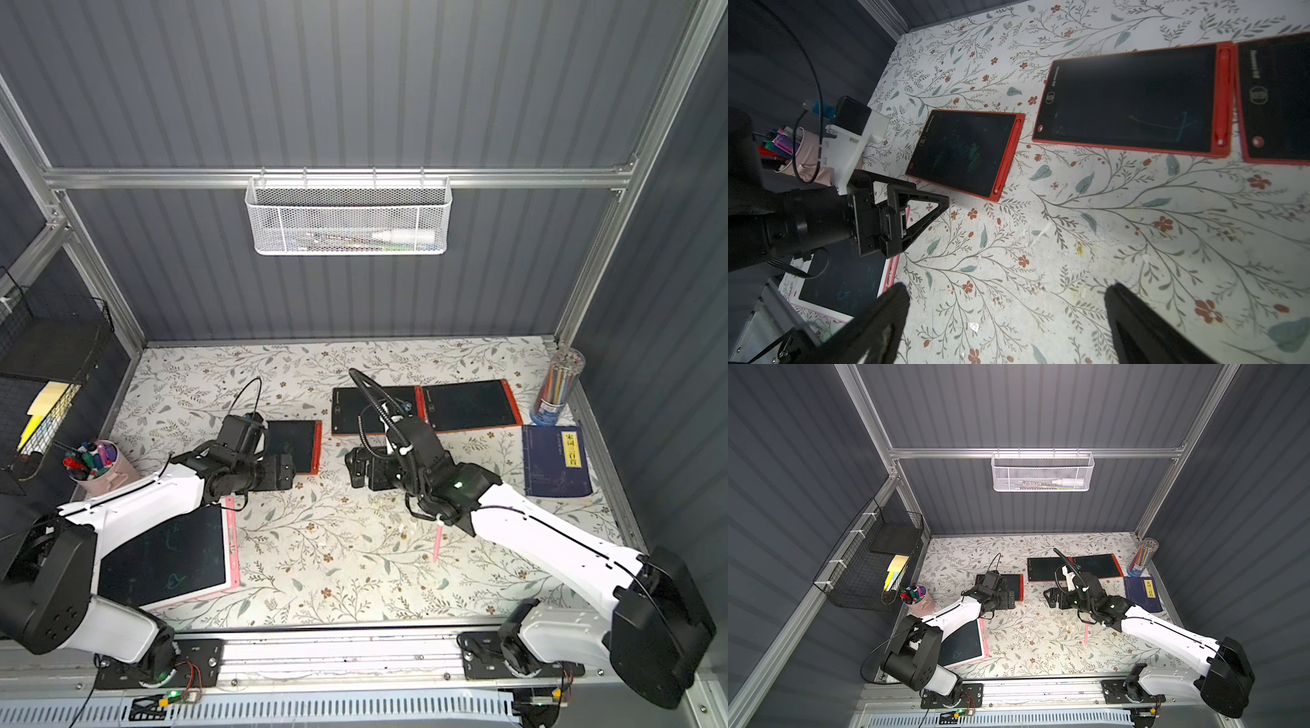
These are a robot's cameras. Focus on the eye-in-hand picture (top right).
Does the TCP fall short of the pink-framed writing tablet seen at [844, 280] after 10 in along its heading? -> No.
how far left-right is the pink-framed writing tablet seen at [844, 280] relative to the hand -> Left 12.2 in.
